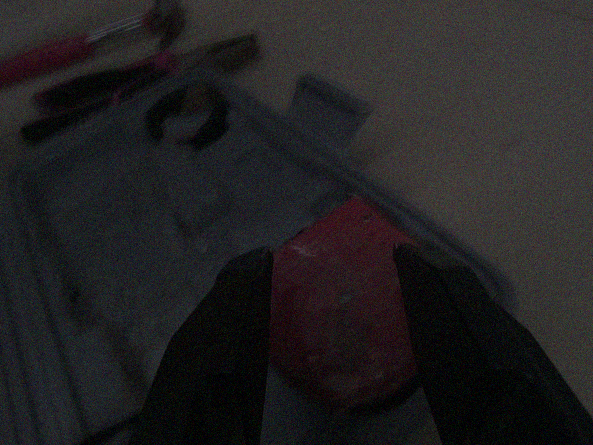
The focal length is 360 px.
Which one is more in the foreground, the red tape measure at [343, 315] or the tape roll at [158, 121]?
The red tape measure.
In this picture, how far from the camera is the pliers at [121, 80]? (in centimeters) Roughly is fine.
25 cm.
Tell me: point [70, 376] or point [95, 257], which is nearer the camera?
Point [70, 376].
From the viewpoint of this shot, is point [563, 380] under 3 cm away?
No.
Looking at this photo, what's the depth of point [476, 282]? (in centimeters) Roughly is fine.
8 cm.
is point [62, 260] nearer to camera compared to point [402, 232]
No.
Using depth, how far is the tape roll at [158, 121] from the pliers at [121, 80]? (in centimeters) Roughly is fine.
8 cm.
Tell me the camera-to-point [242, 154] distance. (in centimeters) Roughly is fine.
17 cm.
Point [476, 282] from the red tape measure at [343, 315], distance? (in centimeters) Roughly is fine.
4 cm.
